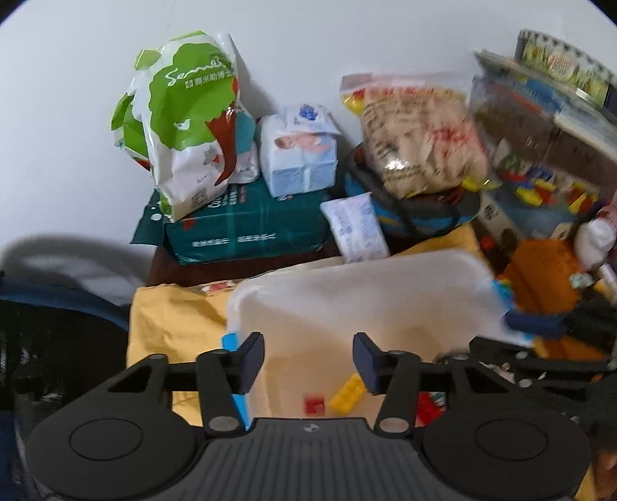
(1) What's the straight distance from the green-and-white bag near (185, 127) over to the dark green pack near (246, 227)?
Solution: roughly 7.2 inches
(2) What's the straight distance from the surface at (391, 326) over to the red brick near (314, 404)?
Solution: roughly 5.7 inches
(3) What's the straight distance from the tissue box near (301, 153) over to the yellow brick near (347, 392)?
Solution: roughly 12.9 inches
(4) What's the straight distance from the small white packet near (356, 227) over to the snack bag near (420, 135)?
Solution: roughly 7.6 inches
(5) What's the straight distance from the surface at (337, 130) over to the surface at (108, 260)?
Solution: roughly 27.4 inches
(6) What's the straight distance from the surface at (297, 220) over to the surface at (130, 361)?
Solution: roughly 12.8 inches
